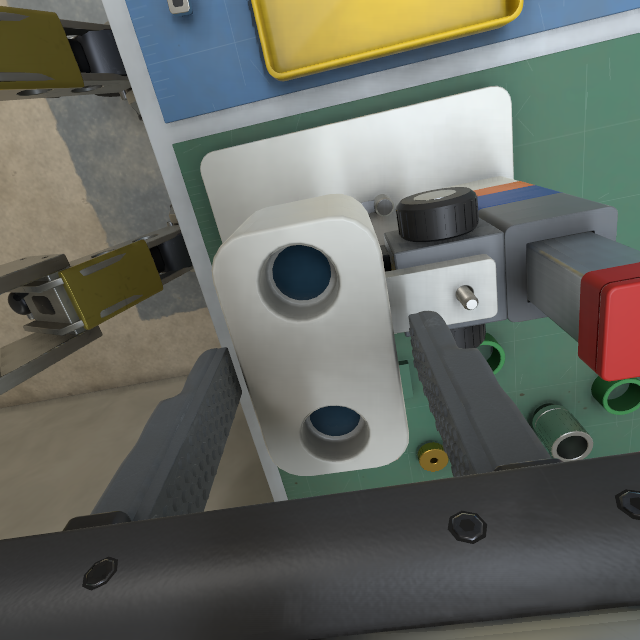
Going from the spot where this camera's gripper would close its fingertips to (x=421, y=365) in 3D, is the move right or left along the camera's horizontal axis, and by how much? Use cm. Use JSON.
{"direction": "right", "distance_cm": 3.0}

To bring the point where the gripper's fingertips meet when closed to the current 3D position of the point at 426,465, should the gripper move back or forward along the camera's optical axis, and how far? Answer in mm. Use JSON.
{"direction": "forward", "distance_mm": 235}

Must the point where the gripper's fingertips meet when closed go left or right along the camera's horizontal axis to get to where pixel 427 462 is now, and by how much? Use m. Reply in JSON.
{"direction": "right", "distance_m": 0.097}

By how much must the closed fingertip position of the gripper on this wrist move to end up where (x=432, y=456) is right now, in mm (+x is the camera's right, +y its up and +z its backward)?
(100, -110, -230)

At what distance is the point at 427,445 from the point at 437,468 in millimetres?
24

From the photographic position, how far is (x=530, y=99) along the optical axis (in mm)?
278

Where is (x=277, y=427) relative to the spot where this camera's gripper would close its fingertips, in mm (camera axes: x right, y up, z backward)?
(-16, -27, -5)

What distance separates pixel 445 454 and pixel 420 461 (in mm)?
23

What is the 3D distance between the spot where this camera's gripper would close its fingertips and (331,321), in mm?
18

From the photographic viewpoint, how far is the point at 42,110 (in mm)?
1016

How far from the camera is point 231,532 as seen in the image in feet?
0.201

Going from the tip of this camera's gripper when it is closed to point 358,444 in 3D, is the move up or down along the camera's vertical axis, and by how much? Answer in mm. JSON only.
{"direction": "down", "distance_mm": 36}

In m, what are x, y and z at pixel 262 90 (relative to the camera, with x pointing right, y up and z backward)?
(-0.038, 0.150, -0.279)

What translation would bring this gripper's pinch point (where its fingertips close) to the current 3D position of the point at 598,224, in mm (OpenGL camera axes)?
(111, 51, -18)

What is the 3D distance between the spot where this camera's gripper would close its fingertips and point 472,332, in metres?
0.083

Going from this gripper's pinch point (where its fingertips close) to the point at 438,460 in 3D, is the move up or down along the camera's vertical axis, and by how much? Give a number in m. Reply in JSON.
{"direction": "down", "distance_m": 0.114}

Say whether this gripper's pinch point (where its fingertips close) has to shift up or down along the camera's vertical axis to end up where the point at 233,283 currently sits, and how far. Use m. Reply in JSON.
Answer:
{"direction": "up", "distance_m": 0.024}

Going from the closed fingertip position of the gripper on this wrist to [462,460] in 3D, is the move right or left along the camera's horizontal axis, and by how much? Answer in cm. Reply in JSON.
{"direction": "right", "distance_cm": 2.8}

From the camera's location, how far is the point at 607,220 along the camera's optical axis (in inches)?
6.67

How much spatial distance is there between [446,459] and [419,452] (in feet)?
0.079
